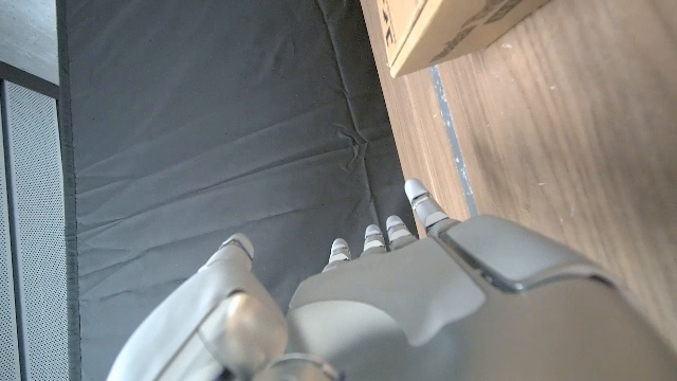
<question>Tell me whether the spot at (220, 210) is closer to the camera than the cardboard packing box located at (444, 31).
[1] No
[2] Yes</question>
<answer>[1]</answer>
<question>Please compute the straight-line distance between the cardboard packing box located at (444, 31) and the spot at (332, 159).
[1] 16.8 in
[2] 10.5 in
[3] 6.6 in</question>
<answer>[1]</answer>
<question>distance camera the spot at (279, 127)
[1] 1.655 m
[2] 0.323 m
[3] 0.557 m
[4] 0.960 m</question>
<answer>[3]</answer>
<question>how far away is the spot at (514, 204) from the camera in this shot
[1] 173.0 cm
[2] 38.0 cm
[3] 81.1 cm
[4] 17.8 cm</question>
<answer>[4]</answer>
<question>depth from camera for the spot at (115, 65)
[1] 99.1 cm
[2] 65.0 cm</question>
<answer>[2]</answer>
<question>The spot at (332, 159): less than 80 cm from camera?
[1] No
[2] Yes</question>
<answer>[2]</answer>
